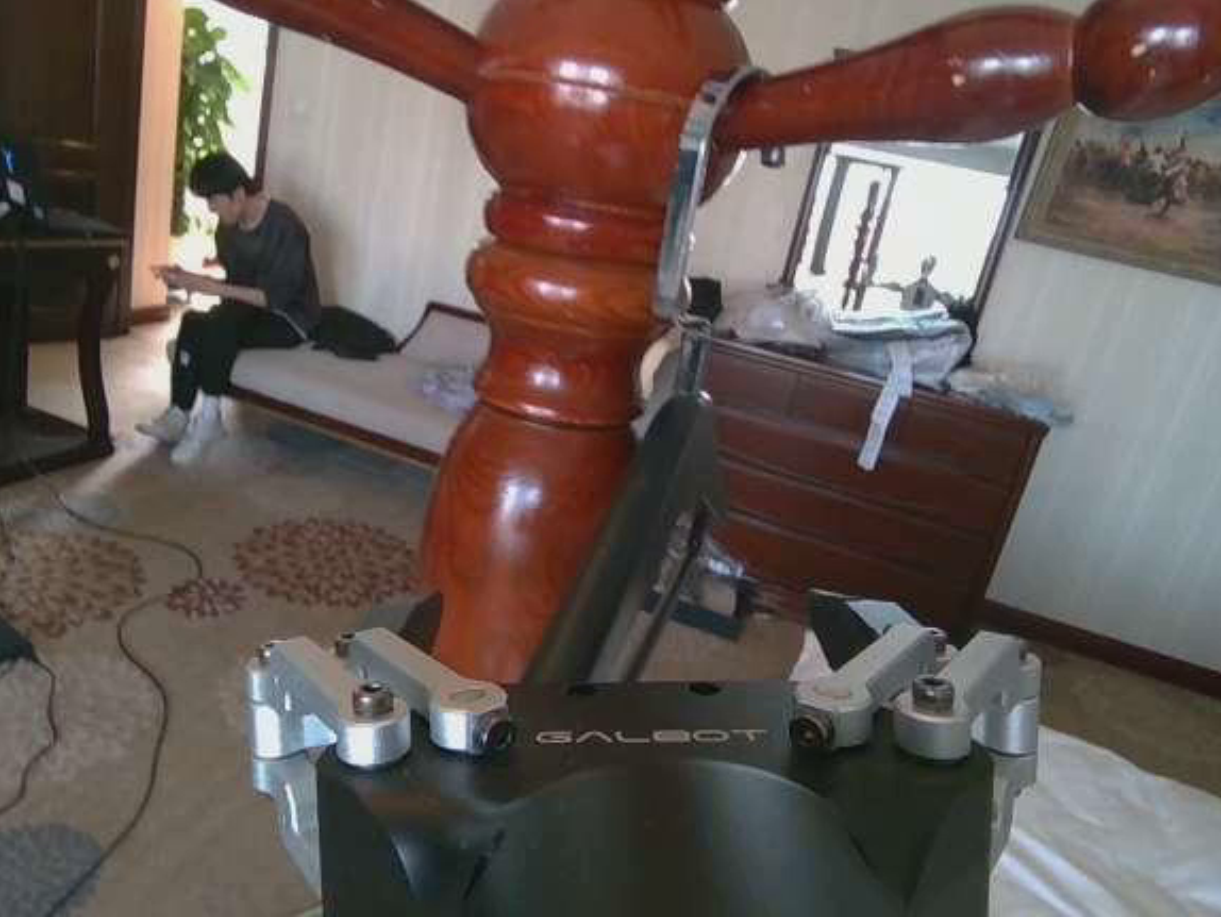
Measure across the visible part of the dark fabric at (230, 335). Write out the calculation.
Real size ≈ 42.8 cm
Endpoints: (172, 374), (268, 311)
Size in the image = √((268 − 172)² + (374 − 311)²) = 115 px
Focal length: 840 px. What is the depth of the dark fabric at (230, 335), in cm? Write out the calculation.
Distance = focal length × real size ÷ size in the image = 840 × 42.8 ÷ 115 = 312.6 cm
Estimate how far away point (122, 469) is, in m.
2.956
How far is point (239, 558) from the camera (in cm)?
256.3
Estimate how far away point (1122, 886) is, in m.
1.049
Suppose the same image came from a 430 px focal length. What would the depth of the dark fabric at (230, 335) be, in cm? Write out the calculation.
Distance = focal length × real size ÷ size in the image = 430 × 42.8 ÷ 115 = 160.0 cm
